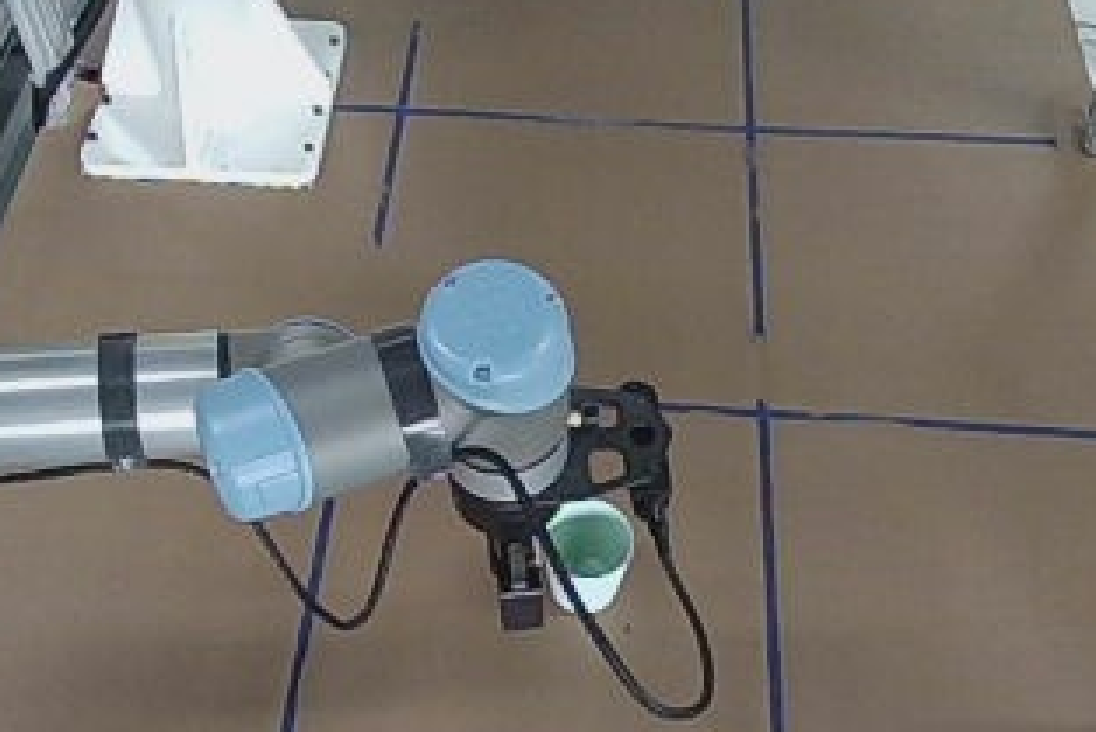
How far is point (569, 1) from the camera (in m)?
1.613
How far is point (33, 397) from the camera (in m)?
0.732
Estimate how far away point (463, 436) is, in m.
0.655
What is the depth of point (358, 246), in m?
1.358
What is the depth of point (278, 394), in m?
0.639
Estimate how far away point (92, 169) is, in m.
1.414
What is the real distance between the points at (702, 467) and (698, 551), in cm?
9.2
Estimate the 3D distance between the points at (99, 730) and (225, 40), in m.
0.721
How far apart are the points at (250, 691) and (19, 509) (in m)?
0.291
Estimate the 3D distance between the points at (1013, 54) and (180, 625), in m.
1.168
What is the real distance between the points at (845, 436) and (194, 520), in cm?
61.0
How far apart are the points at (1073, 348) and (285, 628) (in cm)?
81.5
